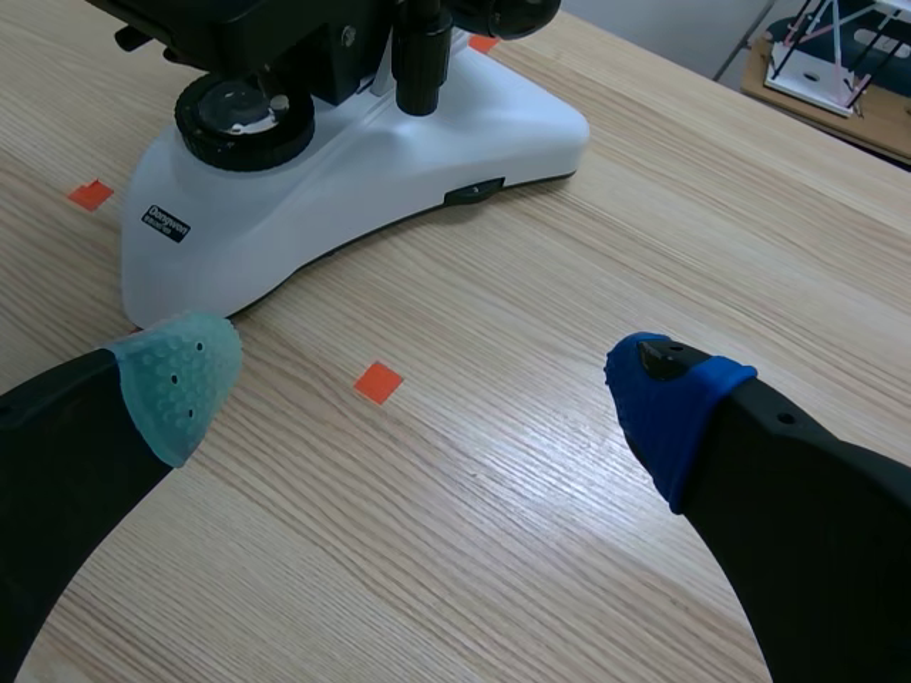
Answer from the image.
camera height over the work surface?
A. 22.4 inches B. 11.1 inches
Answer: B
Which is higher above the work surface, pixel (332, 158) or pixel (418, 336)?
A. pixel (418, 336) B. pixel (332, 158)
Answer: B
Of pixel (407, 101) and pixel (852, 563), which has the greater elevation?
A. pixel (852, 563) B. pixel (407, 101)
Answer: A
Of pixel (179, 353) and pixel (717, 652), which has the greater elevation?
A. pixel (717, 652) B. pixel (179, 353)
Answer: B
